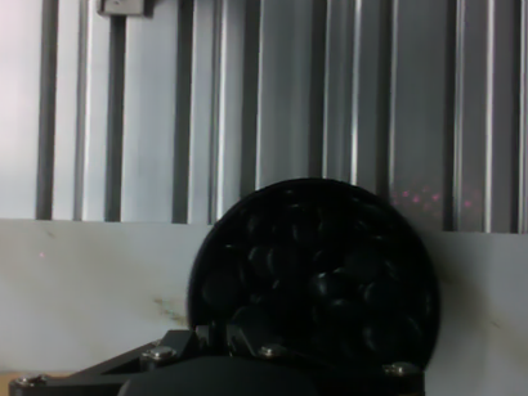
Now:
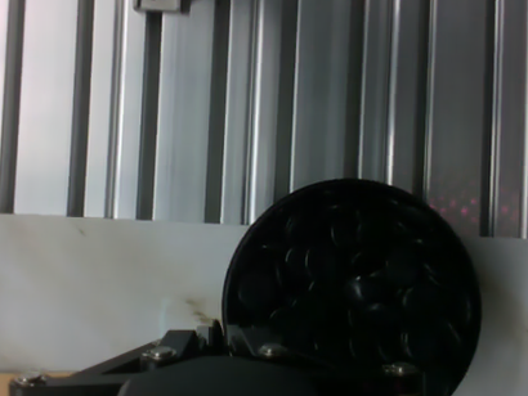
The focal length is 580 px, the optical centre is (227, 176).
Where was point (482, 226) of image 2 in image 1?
[445, 221]
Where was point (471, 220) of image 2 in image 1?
[434, 215]
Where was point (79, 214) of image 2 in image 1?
[47, 217]
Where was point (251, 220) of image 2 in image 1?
[217, 220]
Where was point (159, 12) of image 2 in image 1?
[122, 15]
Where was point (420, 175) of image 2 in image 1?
[385, 173]
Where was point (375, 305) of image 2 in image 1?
[338, 300]
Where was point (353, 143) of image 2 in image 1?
[317, 142]
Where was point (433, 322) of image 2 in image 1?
[394, 316]
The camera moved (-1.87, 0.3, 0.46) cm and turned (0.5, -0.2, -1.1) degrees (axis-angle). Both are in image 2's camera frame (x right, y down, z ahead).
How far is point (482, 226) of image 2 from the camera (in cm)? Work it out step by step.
Match in image 1: (445, 221)
Lens distortion: small
With the camera's turn undone = (445, 221) rotated by (-0.5, 0.2, 1.1) degrees = (447, 230)
Disparity in x = 447 - 482 = -35 px
Pixels from centre = 447 - 227 = 220 px
Depth = (focal length × move right - pixels from centre × move ahead) / disparity = (580 × (-1.87) - 220 × 0.46) / (-35) = (-1084.6 - 101.2) / (-35) = -1185.8 / (-35) = 33.9 cm
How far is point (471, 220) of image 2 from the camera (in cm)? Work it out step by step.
Match in image 1: (434, 215)
Lens distortion: small
With the camera's turn undone = (434, 215) rotated by (-0.5, 0.2, 1.1) degrees = (436, 224)
Disparity in x = 436 - 471 = -35 px
Pixels from centre = 436 - 227 = 209 px
Depth = (focal length × move right - pixels from centre × move ahead) / disparity = (580 × (-1.87) - 209 × 0.46) / (-35) = (-1084.6 - 96.14) / (-35) = -1180.74 / (-35) = 33.7 cm
